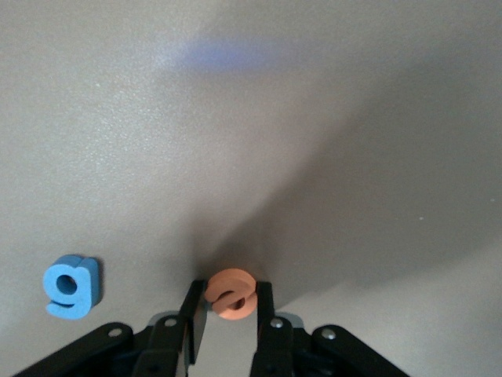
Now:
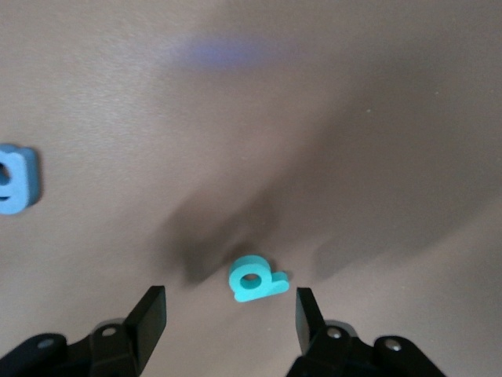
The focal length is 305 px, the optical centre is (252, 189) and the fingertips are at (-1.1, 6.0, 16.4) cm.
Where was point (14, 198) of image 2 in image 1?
[79, 305]
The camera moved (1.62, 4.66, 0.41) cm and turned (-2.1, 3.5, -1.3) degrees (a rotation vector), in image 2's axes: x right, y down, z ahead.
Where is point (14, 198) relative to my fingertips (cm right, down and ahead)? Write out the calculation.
In image 1: (79, 305)
Lens distortion: small
With the camera's turn undone = (79, 305) rotated by (2.1, -3.5, 1.3) degrees = (53, 292)
Parallax in y = 292 - 198 = 94 px
Pixels from centre = 292 - 189 = 103 px
Depth = (focal length * move down - pixels from centre * move ahead) / parallax = (305 * 4.66 - 103 * 0.41) / 94 = (1421.3 - 42.23) / 94 = 1379.07 / 94 = 14.7 cm
Right of the camera ~ -11.7 cm
Down from the camera ~ 0.4 cm
Offset = (right, down, depth) - fingertips = (-11.7, 0.4, 14.7) - (-1.1, 6.0, 16.4) = (-10.6, -5.6, -1.7) cm
Between the fingers? no
